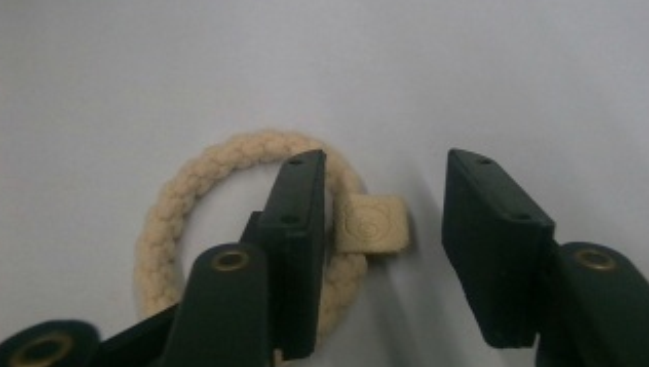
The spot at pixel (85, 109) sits 5 inches from the camera.
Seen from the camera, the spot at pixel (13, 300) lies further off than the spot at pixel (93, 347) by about 2 inches.
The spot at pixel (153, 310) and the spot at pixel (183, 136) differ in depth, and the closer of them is the spot at pixel (153, 310).
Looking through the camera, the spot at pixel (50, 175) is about 5 inches away.
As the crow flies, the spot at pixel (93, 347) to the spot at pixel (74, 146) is 3 inches.
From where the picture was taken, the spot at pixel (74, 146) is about 5 inches away.
